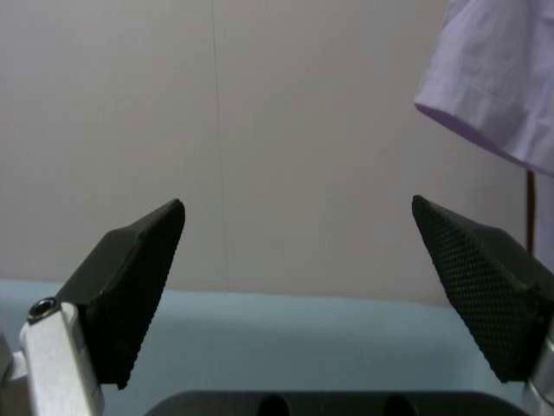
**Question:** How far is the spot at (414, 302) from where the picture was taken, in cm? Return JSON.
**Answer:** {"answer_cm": 65.6}

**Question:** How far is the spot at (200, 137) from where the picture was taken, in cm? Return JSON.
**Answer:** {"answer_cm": 78.7}

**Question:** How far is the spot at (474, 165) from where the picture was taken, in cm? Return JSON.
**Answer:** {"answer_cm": 60.4}

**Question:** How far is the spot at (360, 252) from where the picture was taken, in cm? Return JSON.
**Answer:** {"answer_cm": 68.7}

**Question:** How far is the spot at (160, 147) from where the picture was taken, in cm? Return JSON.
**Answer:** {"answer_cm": 81.6}

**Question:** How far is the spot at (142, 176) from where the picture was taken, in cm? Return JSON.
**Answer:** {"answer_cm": 83.6}

